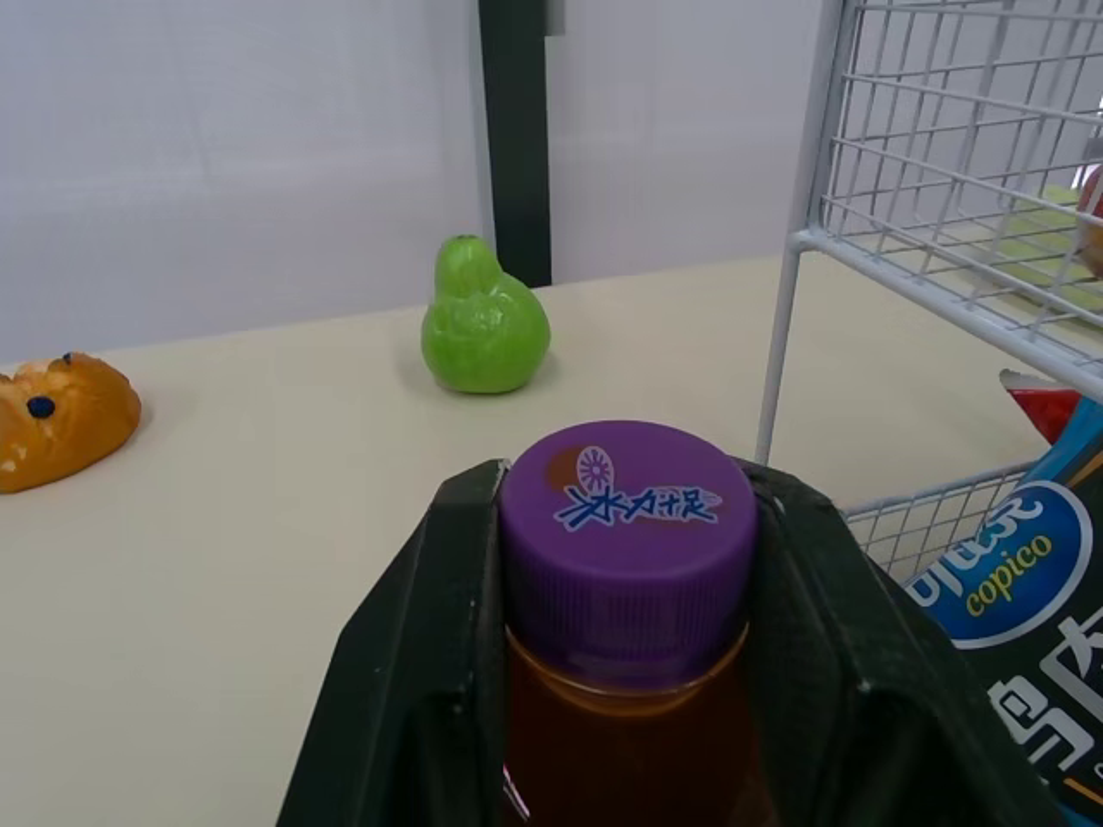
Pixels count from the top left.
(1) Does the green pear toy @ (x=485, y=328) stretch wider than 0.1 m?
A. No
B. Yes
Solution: A.
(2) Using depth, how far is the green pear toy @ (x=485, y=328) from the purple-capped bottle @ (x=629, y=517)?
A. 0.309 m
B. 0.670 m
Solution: A.
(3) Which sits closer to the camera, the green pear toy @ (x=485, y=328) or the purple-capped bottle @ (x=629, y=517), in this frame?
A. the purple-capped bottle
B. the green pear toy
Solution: A.
